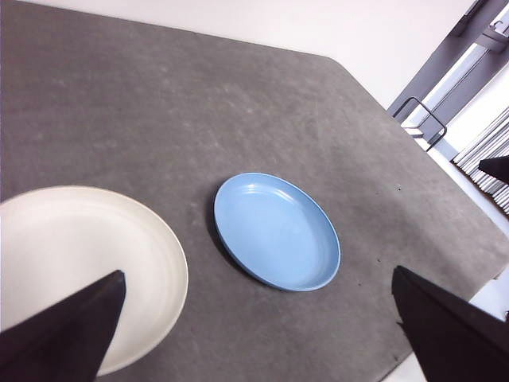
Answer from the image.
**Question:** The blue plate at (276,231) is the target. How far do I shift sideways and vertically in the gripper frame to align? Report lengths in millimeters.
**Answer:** Right: 22 millimeters, down: 168 millimeters.

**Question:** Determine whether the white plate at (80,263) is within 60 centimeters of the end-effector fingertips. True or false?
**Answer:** True.

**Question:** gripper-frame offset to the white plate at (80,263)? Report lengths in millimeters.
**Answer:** Left: 185 millimeters, down: 128 millimeters, forward: 217 millimeters.

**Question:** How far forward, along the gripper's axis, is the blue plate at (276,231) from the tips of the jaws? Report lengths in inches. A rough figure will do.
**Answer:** 15 inches.

